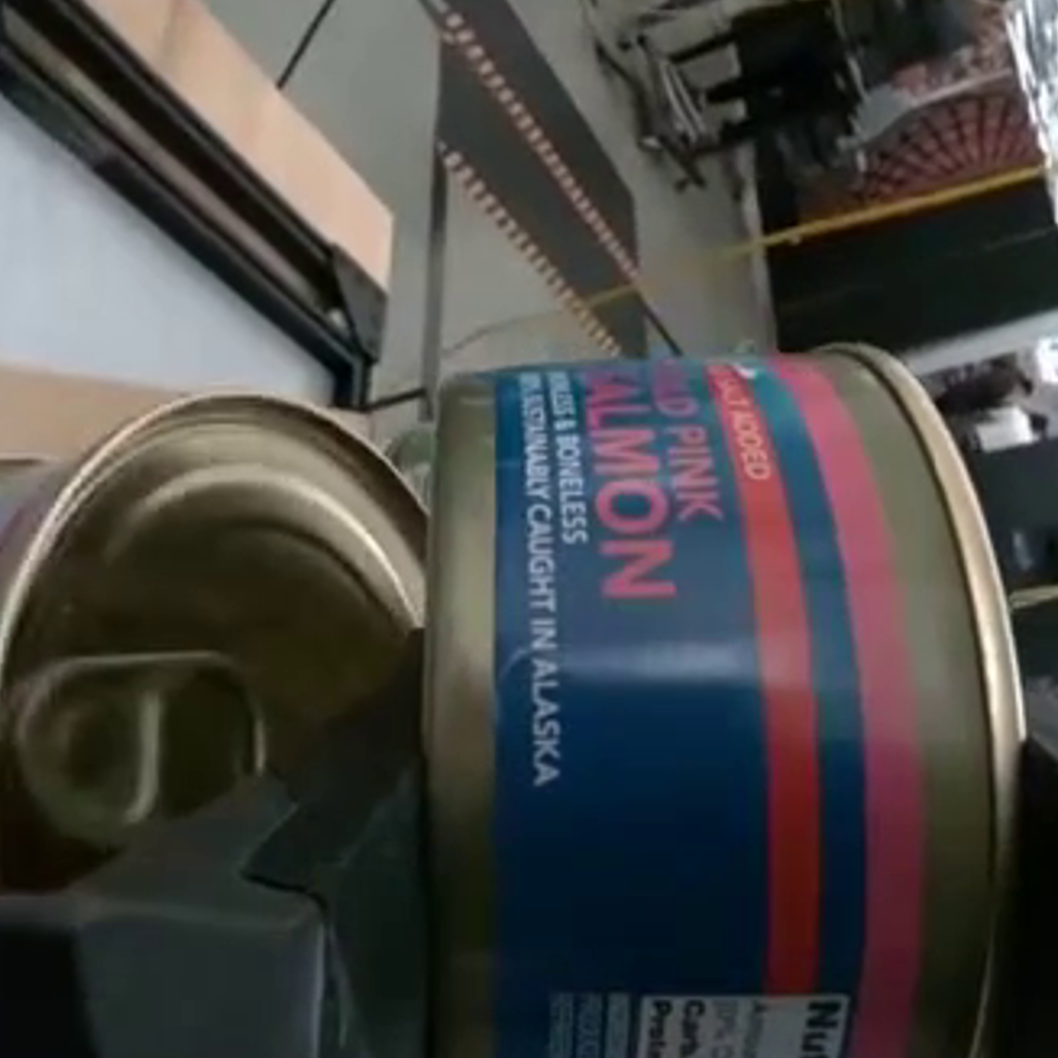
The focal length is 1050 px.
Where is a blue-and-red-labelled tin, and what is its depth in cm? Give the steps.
Pixel: (726, 726)
Edge pixels: (431, 713), (1017, 713)
Size in pixels = 1017 − 431 = 586 px
True size ≈ 4.5 cm
Distance from the camera = focal length × true size ÷ size in pixels = 1050 × 4.5 ÷ 586 = 8.1 cm
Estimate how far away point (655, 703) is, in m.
0.079
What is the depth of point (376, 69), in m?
2.566
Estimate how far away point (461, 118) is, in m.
2.971
